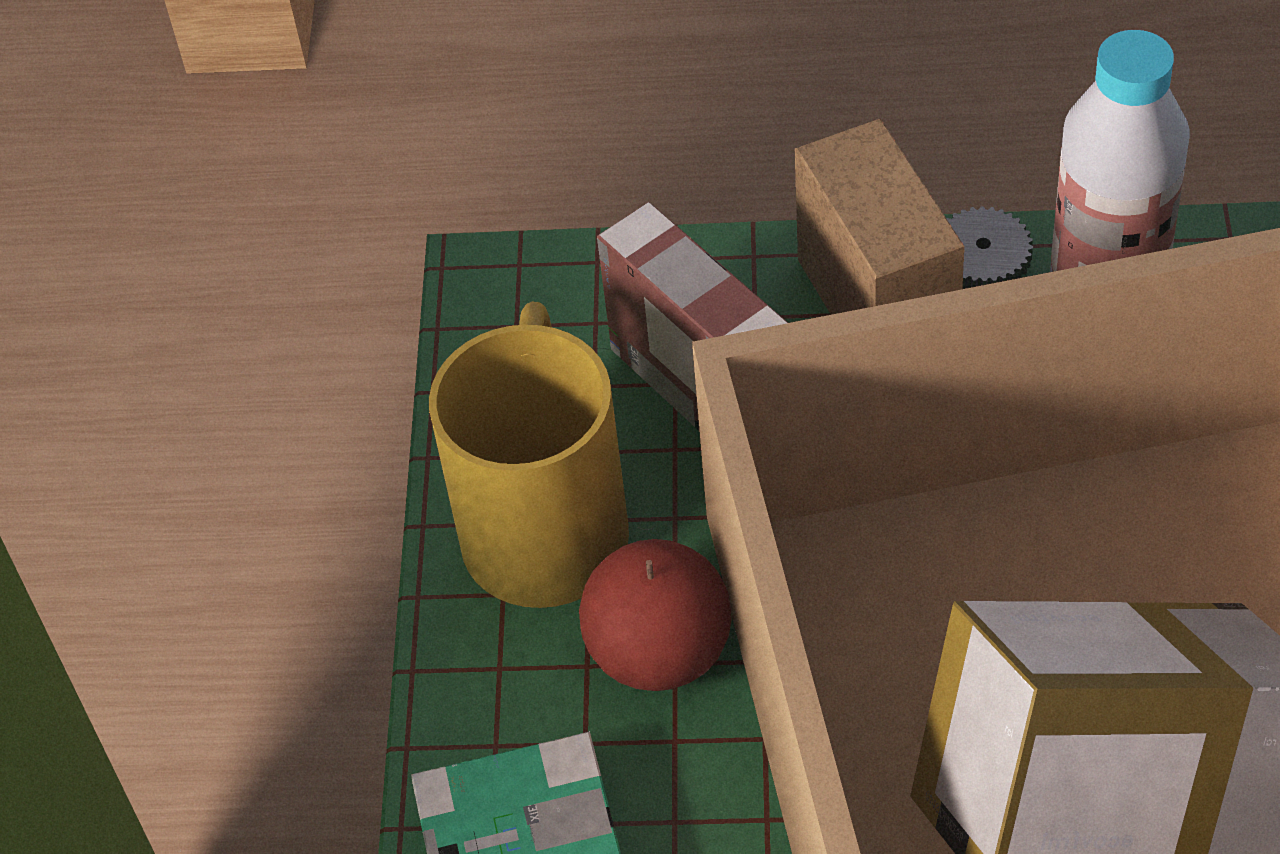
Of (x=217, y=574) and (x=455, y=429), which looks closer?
(x=455, y=429)

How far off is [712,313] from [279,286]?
1.16 meters

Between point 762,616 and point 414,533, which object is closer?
point 762,616

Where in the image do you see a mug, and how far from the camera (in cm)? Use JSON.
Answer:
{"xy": [528, 418], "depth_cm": 105.3}

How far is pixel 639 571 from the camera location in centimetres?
98.5

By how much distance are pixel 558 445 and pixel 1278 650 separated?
12.87 inches

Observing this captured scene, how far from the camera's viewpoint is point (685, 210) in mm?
2157

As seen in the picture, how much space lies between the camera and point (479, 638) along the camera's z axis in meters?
1.04

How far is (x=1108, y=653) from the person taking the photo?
853mm

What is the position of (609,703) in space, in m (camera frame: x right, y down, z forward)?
(-0.012, 0.112, 1.015)

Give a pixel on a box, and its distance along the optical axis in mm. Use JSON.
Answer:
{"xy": [870, 223], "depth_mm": 1057}

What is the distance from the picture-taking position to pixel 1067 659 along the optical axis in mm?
843

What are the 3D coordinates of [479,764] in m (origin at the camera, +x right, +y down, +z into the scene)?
(-0.062, 0.131, 0.975)

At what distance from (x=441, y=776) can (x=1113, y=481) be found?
0.31 meters

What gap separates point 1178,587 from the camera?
3.364ft

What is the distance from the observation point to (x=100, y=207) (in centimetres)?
220.6

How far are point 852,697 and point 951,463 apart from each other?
11.2 cm

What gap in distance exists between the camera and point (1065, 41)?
224.5 centimetres

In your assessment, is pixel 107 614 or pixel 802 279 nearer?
pixel 802 279
